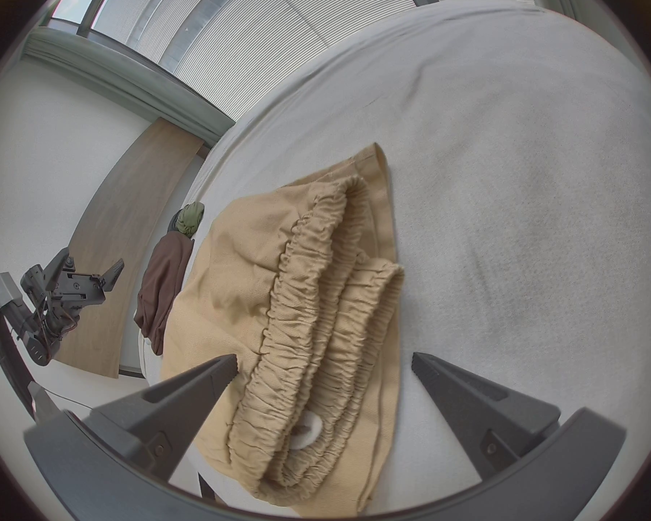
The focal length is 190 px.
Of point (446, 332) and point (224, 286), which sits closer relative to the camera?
point (446, 332)

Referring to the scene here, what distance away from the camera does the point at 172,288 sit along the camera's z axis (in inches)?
14.27

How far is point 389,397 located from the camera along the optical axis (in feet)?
0.241

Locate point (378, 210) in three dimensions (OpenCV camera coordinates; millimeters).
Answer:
(34, -32, 116)

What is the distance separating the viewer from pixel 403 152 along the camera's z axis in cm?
12.1

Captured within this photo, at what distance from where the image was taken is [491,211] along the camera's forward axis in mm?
74

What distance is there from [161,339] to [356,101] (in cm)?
56.3

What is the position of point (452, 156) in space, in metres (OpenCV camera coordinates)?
(0.079, -0.065, 0.096)

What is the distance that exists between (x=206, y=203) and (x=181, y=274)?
219mm

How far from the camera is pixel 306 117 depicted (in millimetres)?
260

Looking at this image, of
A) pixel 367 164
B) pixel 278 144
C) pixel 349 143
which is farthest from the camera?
pixel 278 144

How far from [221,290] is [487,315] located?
0.449ft

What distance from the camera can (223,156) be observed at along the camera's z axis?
519mm

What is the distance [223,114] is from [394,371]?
150.5 cm

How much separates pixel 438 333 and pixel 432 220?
5.8 centimetres

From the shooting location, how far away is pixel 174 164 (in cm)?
89.1

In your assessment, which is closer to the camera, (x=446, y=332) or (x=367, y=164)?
(x=446, y=332)

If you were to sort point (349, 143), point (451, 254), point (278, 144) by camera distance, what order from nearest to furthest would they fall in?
point (451, 254), point (349, 143), point (278, 144)

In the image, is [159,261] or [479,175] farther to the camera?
[159,261]

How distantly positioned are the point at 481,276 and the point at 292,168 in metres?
0.216

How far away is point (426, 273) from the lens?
0.285 ft

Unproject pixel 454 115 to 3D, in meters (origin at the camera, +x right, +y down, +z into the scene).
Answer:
(0.096, -0.109, 0.102)

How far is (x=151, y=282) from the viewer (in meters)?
0.386
